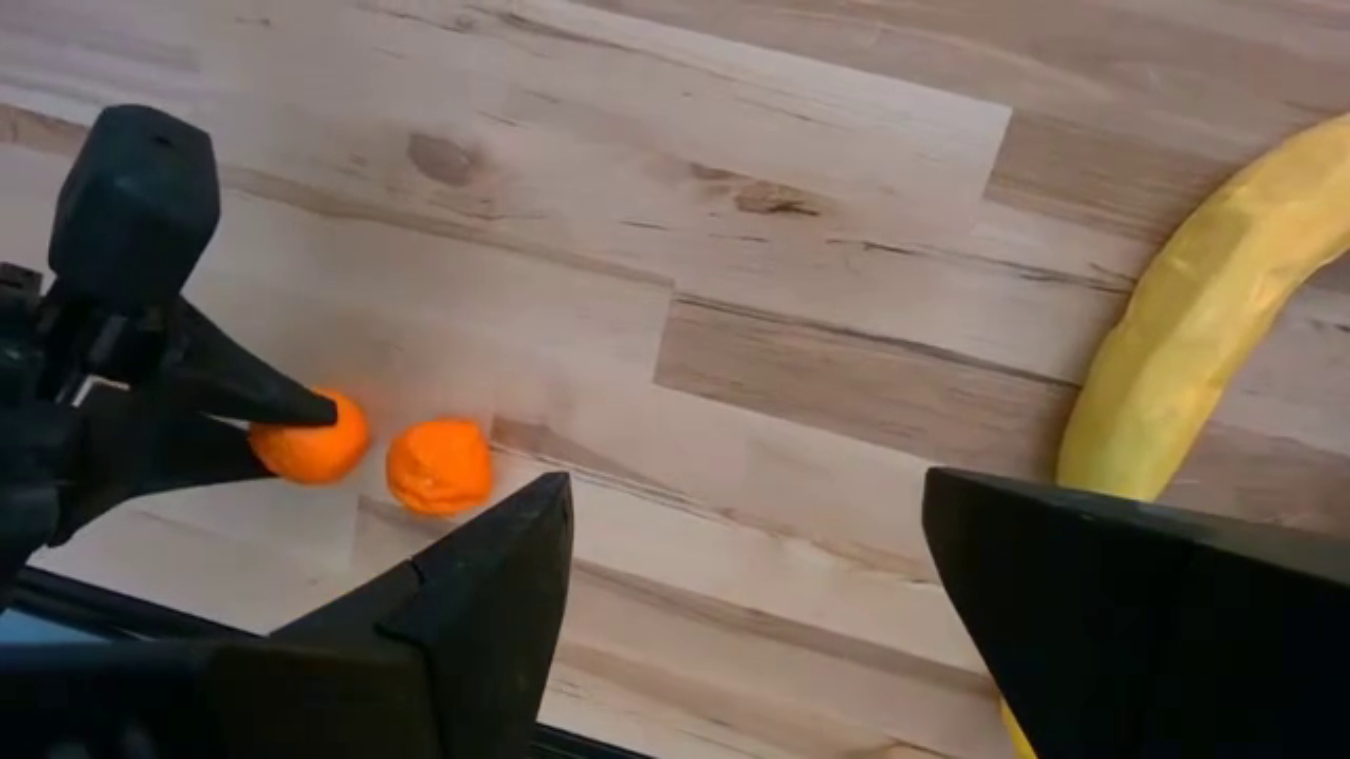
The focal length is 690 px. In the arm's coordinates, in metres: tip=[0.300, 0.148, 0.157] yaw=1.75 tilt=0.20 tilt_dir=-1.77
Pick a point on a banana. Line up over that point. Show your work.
Banana: at (1182, 317)
Spot straight below the gripper: (796, 312)
Gap right in the image ≈ 0.126 m
Gap up in the image ≈ 0.008 m
Image right, in the arm's axes = (cos(yaw), sin(yaw)) = (cos(1.75), sin(1.75)) = (-0.178, 0.984)
Image up, in the arm's axes = (-sin(yaw), cos(yaw)) = (-0.984, -0.178)
Move = gap right * image right + gap up * image up = 0.126 * (-0.178, 0.984) + 0.008 * (-0.984, -0.178) = (-0.030, 0.123) m
New position = tip + move = (0.300, 0.148) + (-0.030, 0.123) = (0.270, 0.271) m
Distance to move = sqrt((-0.030)^2 + 0.123^2) = 0.127 m
Already lined up (within 0.02 m)? 0.127 >= 0.02, so no
